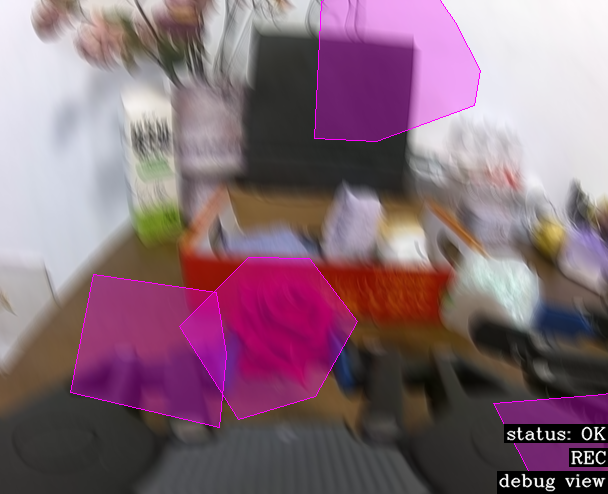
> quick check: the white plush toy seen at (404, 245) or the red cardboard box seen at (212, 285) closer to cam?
the red cardboard box
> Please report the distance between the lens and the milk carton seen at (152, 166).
43.4 centimetres
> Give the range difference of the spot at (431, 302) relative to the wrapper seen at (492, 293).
16.2 centimetres
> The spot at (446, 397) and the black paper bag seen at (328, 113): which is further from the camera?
the black paper bag seen at (328, 113)
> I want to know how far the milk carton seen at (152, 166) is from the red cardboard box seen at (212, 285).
24.5 centimetres
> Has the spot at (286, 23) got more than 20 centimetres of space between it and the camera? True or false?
true
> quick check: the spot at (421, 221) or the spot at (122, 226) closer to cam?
the spot at (421, 221)
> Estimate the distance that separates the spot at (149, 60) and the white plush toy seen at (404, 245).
55.6 centimetres
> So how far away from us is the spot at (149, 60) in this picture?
50.0 centimetres
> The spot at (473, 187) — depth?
58.2 centimetres
